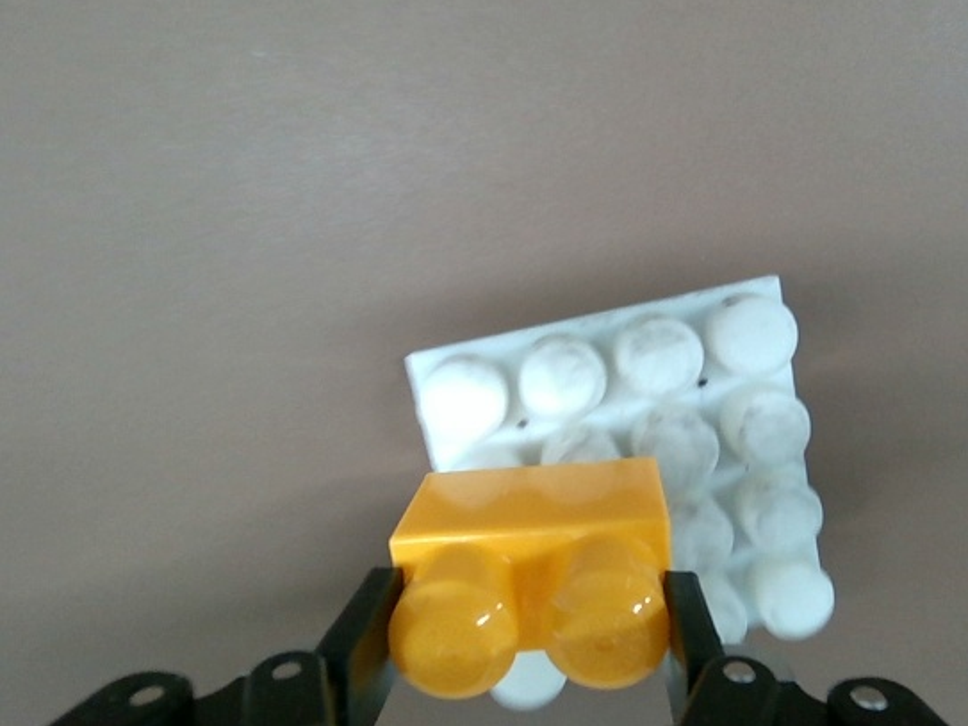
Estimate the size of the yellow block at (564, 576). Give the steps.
Physical size ~ 5.4 cm
Edges: (407, 586), (661, 571)
Apparent size = sqrt((661 - 407)**2 + (586 - 571)**2) = 254 px
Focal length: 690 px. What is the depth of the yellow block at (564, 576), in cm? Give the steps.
Depth = focal length * physical size / apparent size = 690 * 5.4 / 254 = 14.7 cm
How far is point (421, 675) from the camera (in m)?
0.141
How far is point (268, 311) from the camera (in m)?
0.225
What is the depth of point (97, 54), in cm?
20.6
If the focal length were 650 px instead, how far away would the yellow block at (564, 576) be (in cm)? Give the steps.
Depth = focal length * physical size / apparent size = 650 * 5.4 / 254 = 13.8 cm
